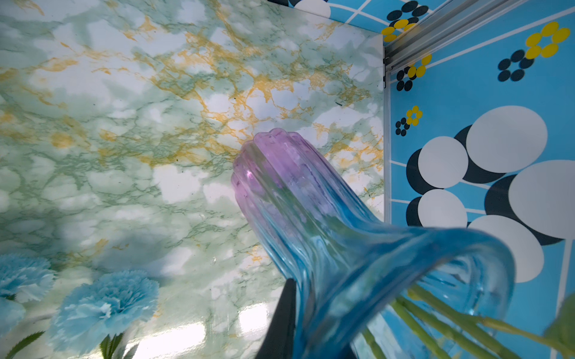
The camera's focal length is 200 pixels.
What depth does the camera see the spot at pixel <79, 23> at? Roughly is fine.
The camera is 0.20 m from the spot at pixel <79, 23>.
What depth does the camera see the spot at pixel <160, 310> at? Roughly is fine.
The camera is 0.23 m from the spot at pixel <160, 310>.
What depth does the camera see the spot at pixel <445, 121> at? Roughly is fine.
The camera is 0.33 m from the spot at pixel <445, 121>.
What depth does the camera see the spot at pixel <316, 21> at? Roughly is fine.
The camera is 0.30 m from the spot at pixel <316, 21>.
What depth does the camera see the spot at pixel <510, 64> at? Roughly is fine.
The camera is 0.25 m from the spot at pixel <510, 64>.
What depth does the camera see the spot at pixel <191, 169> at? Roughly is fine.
The camera is 0.24 m from the spot at pixel <191, 169>.
